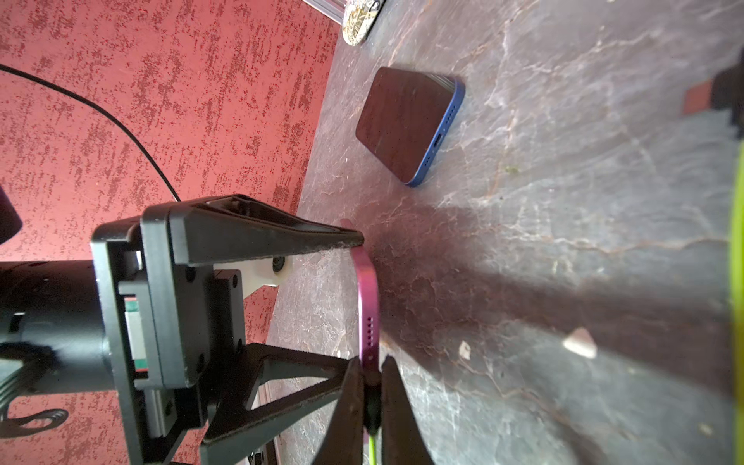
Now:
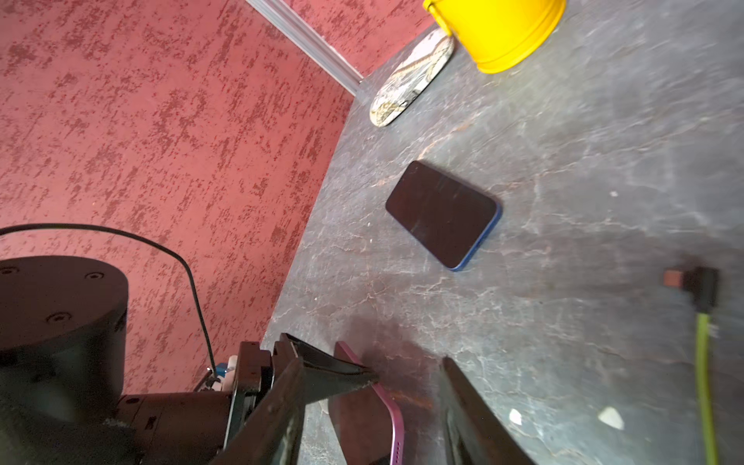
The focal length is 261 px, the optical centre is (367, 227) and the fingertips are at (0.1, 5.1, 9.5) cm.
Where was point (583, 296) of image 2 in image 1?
[555, 173]
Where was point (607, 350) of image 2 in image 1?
[582, 245]
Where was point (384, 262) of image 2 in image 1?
[356, 197]
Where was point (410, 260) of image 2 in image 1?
[376, 187]
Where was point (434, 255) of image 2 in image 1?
[393, 172]
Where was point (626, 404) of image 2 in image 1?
[605, 320]
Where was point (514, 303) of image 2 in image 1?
[471, 207]
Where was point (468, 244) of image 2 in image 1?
[424, 147]
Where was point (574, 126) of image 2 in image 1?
out of view
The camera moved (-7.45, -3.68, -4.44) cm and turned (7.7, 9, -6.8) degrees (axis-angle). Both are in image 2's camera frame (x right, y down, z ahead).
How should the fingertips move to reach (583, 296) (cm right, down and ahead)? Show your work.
Match in image 1: (555, 173)
Lens distortion: small
With the camera's turn undone = (555, 173) rotated by (-7.7, -9, 6.8) degrees = (499, 230)
Shift in x = 499 - 583 = -84 px
Pixels from centre = 499 - 367 = 132 px
Depth = (focal length · move right - pixels from centre · move ahead) / shift = (261 · (-7.45) - 132 · (-4.44)) / (-84) = (-1944.45 - (-586.08)) / (-84) = -1358.37 / (-84) = 16.2 cm
Right of the camera ≈ 13.5 cm
Down from the camera ≈ 4.0 cm
Offset = (right, down, depth) - fingertips = (13.5, 4.0, 16.2) - (0.1, 5.1, 9.5) = (13.4, -1.1, 6.7) cm
Between the fingers? no
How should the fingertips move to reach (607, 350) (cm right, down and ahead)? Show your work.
Match in image 1: (582, 245)
Lens distortion: small
With the camera's turn undone = (582, 245) rotated by (-7.7, -9, 6.8) degrees = (519, 298)
Shift in x = 519 - 607 = -88 px
Pixels from centre = 519 - 367 = 152 px
Depth = (focal length · move right - pixels from centre · move ahead) / shift = (261 · (-7.45) - 152 · (-4.44)) / (-88) = (-1944.45 - (-674.88)) / (-88) = -1269.57 / (-88) = 14.4 cm
Right of the camera ≈ 13.3 cm
Down from the camera ≈ 6.3 cm
Offset = (right, down, depth) - fingertips = (13.3, 6.3, 14.4) - (0.1, 5.1, 9.5) = (13.2, 1.2, 4.9) cm
Between the fingers? no
